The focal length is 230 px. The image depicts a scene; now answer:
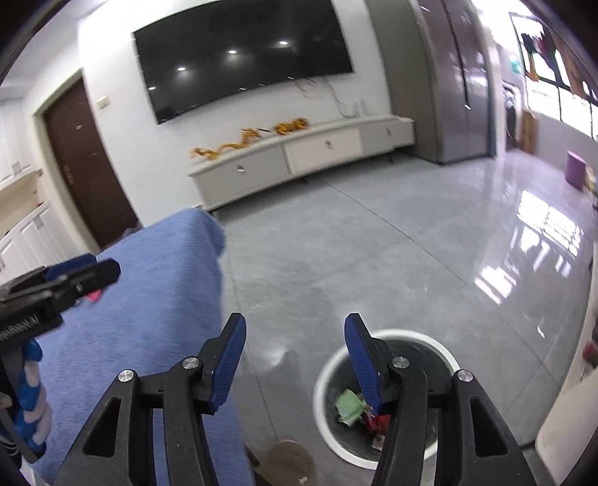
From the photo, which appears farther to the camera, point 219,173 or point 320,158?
point 320,158

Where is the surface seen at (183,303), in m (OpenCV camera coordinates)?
(-0.144, 0.055, 0.267)

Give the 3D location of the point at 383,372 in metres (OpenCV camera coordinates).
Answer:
(0.032, 0.041, 0.072)

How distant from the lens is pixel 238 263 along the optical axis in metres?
1.098

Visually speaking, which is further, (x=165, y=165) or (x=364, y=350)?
(x=165, y=165)

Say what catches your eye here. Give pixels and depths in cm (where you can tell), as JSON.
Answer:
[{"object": "brown door", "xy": [89, 168]}, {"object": "white-rimmed trash bin", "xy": [325, 373], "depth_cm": 34.2}, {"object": "large TV", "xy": [243, 55]}, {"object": "long white TV cabinet", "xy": [299, 157], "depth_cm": 145.6}]

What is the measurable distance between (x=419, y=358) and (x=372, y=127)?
65.96 inches

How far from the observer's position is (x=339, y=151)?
1516 millimetres

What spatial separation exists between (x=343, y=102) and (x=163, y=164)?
150.4 cm

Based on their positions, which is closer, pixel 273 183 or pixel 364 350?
pixel 364 350

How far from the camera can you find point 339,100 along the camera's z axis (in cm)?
153.1

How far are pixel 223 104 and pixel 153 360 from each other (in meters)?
1.684

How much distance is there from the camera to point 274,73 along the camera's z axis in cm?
123.0

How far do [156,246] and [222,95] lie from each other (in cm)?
139.0

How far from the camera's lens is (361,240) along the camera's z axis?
102.0 centimetres

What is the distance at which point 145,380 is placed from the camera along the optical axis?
6.0 centimetres

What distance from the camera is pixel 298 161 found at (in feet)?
4.823

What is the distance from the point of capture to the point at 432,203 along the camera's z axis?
3.716 ft
